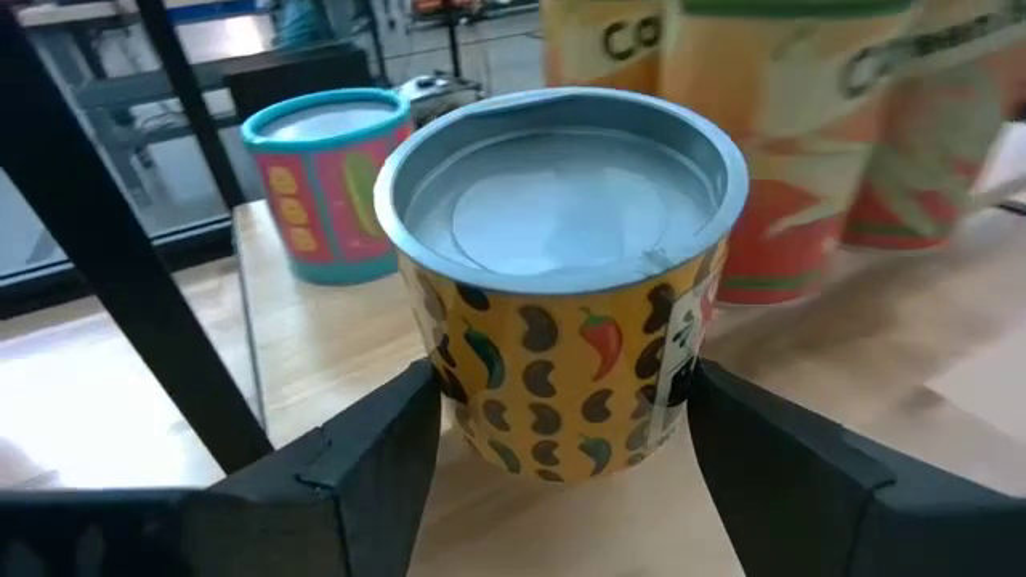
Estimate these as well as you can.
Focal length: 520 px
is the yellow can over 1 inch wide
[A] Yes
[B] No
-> A
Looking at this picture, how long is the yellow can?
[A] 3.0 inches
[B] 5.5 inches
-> A
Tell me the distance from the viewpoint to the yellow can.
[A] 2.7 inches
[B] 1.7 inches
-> A
